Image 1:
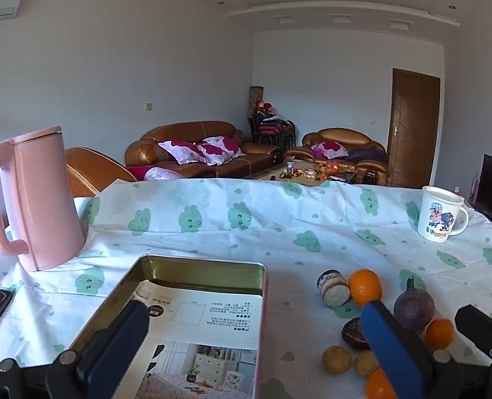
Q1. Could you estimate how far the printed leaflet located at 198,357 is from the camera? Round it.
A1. 0.2 metres

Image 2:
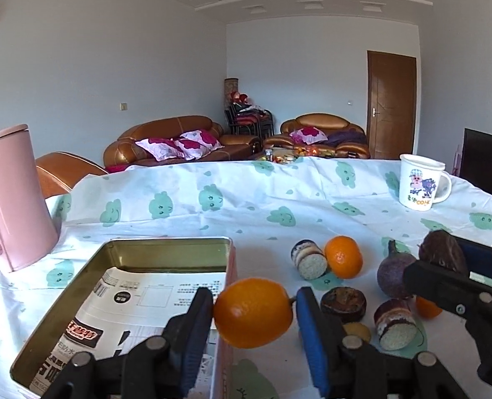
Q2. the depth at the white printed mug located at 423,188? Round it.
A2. 0.4 metres

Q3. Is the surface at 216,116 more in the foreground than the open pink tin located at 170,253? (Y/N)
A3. N

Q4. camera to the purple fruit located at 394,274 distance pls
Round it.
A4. 0.2 metres

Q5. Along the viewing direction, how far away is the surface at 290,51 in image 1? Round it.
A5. 4.2 metres

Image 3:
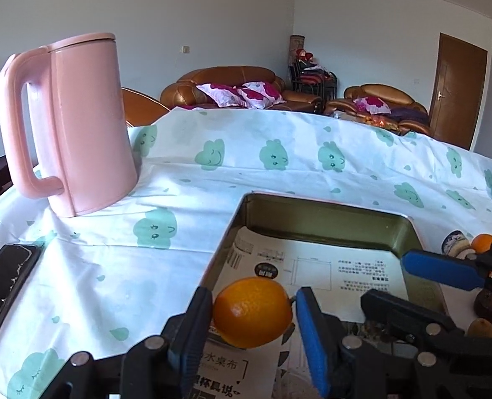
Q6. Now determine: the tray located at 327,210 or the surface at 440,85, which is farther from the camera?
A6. the surface at 440,85

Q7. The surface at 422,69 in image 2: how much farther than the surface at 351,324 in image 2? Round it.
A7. 3.0 metres

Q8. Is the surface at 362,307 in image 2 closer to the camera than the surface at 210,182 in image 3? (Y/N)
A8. Y

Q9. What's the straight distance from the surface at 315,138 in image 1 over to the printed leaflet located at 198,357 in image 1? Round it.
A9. 4.2 metres

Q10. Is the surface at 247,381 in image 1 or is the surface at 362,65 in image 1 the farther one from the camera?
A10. the surface at 362,65 in image 1

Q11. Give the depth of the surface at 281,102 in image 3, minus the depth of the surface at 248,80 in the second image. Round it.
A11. -1.5 metres

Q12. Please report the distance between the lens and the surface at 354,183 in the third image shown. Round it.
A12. 0.3 metres

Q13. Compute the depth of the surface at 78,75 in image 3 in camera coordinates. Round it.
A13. 0.2 metres

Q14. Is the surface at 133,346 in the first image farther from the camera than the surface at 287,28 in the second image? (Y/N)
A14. N

